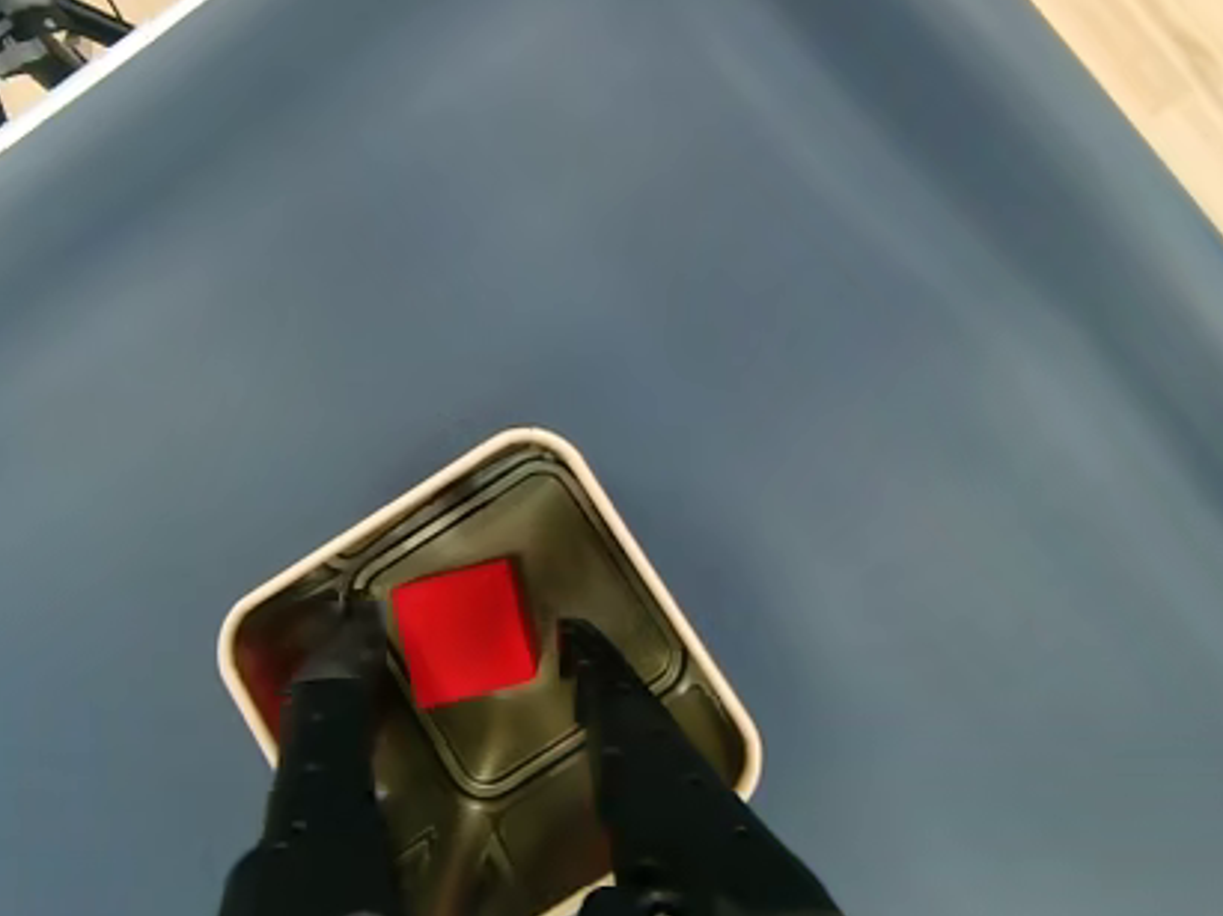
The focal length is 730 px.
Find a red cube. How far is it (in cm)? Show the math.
Position in the image: (462, 634)
Edge pixels: (403, 650), (527, 618)
Span in the image = √((527 - 403)² + (650 - 618)²) = 128 px
Physical span ≈ 2.7 cm
Distance = focal length × physical span / span in the image = 730 × 2.7 / 128 = 15.4 cm
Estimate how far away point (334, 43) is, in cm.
20.8
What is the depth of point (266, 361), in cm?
20.0
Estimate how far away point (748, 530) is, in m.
0.183
